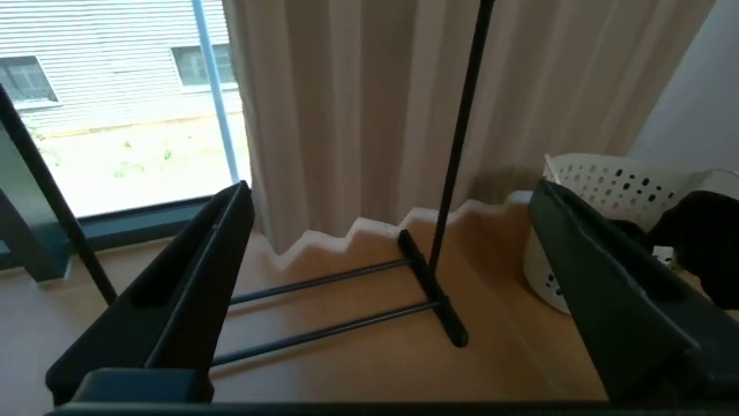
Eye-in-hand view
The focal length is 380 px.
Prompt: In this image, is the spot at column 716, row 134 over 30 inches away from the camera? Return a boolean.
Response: True

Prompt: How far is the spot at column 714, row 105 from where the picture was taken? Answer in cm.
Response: Maybe 117.4 centimetres.

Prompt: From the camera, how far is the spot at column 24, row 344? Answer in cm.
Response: Estimated at 91.3 centimetres.

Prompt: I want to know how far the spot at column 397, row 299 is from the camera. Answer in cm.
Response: It's 104.9 centimetres away.

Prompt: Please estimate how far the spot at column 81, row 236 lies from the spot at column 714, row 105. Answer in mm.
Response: It comes to 1711 millimetres.

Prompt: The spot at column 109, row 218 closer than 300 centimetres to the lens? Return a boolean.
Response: True

